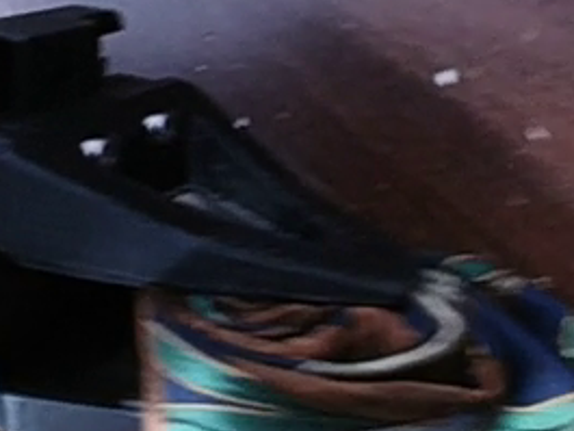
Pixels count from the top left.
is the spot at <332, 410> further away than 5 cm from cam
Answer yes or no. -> yes
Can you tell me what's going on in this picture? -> A black gripper reaches in from the left, with its tip at a bunched-up piece of multicolored fabric near the bottom. Behind them is a dark, brownish surface dotted with a few small pale specks. The picture is rather blurry.
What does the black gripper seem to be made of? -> It looks like it's made of hard black plastic.
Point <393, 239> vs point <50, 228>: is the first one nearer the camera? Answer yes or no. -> no
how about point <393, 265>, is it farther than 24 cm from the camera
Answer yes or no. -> no
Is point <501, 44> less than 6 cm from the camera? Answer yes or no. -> no
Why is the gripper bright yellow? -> It isn't yellow; it's black.
